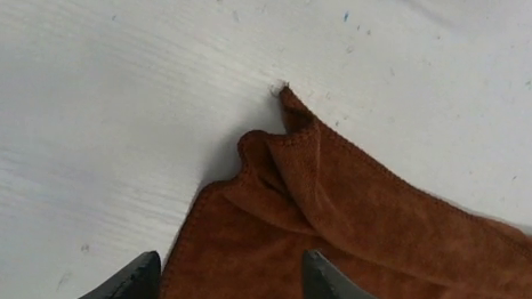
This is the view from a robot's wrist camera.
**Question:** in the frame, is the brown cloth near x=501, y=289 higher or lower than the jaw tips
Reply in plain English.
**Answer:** In the frame, the brown cloth near x=501, y=289 appears lower than the jaw tips.

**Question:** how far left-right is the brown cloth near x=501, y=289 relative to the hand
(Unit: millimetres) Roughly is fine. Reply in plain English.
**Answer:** 204 millimeters to the right to line up with the brown cloth.

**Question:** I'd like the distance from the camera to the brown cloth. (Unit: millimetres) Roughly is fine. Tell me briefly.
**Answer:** Depth: 351 millimeters.

